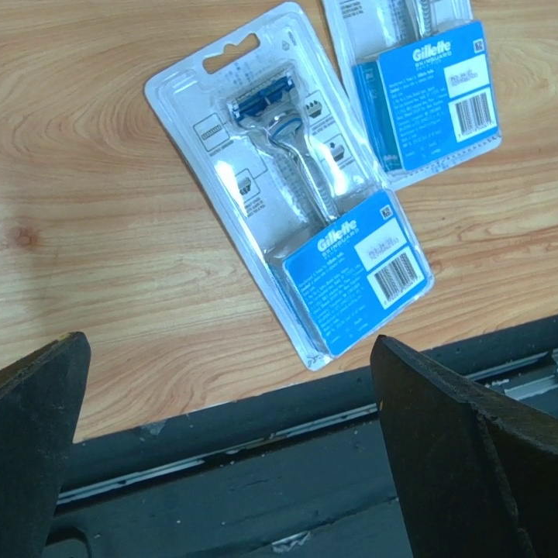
If this picture were projected onto a translucent screen, which side would the barcode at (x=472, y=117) be on for someone watching from behind it: right or left?
=> Left.
To separate the pack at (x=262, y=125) from the barcode by inserting the gripper between them, on which side of the pack does it enter in the image, right or left?
=> Right.
